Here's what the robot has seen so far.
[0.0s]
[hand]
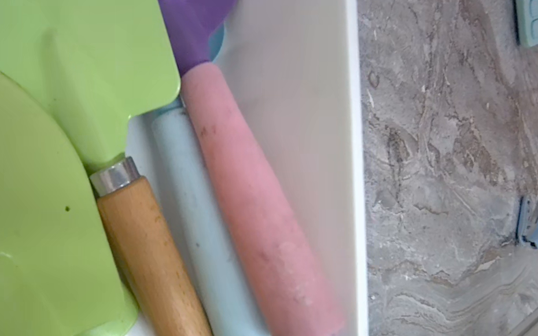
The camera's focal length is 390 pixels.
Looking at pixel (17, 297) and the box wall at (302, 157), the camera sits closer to pixel (17, 297).
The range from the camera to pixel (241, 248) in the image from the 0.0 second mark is 13.4 centimeters.
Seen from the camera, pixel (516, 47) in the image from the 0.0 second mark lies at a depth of 51.4 centimeters.
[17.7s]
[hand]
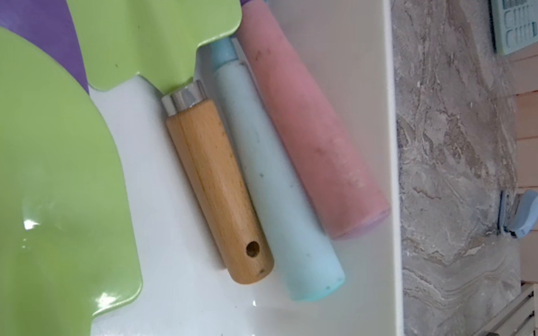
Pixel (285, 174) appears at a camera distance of 16.6 centimeters.
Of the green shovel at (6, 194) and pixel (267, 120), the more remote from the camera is pixel (267, 120).
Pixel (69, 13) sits 12.3 centimeters from the camera.
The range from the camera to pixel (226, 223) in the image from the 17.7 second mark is 16.4 centimeters.
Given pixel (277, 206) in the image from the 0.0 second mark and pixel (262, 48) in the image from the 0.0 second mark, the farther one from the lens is pixel (262, 48) in the image from the 0.0 second mark.
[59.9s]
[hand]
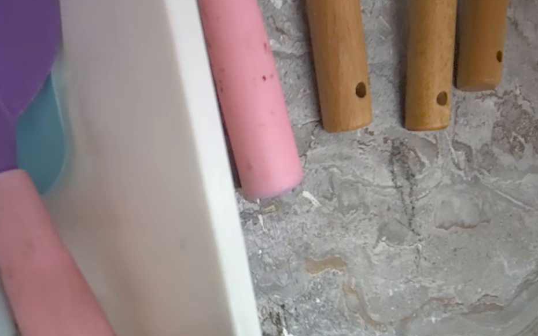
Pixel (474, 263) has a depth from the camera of 28.6 centimeters.
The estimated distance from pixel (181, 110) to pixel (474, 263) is 27.0 centimeters.
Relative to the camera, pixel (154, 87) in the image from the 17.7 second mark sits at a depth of 16.2 centimeters.
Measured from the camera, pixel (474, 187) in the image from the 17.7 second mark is 49.2 centimeters away.
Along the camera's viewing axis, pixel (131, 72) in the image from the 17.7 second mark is 14.8 centimeters out.
